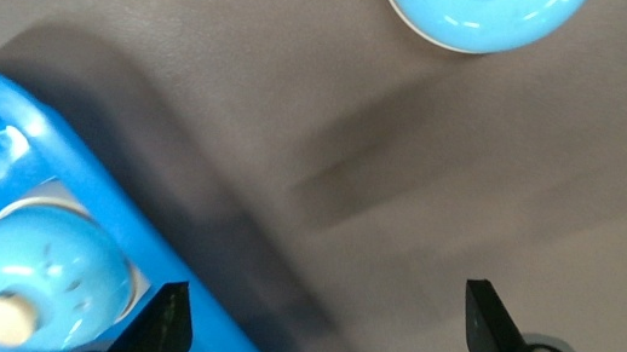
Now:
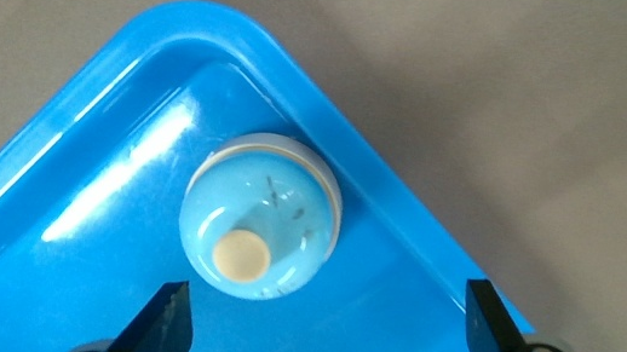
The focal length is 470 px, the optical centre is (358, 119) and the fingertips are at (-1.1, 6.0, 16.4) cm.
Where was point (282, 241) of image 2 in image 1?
[50, 313]
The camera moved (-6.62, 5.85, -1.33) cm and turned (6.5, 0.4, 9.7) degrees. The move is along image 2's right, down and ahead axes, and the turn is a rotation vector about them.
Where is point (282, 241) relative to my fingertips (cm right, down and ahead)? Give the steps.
In image 1: (50, 313)
Lens distortion: small
Corrected for the turn = (50, 313) rotated by (-6.5, -0.4, -9.7) degrees = (70, 434)
Shift in x = 70 − 282 = -212 px
Pixels from centre = 70 − 358 = -288 px
Depth = (focal length × move right − pixels from centre × move ahead) ÷ shift = (470 × (-6.62) − (-288) × (-1.33)) ÷ (-212) = (-3111.4 − 383.04) ÷ (-212) = -3494.44 ÷ (-212) = 16.5 cm
Right of the camera = (x − centre x) × depth ÷ focal length = (282 − 358) × 16.5 ÷ 470 = -2.7 cm
Down from the camera = (y − centre y) × depth ÷ focal length = (241 − 119) × 16.5 ÷ 470 = 4.3 cm
From the fingertips = (right, down, depth) − fingertips = (-2.7, 4.3, 16.5) − (-1.1, 6.0, 16.4) = (-1.6, -1.7, 0.1) cm
Between the fingers? maybe
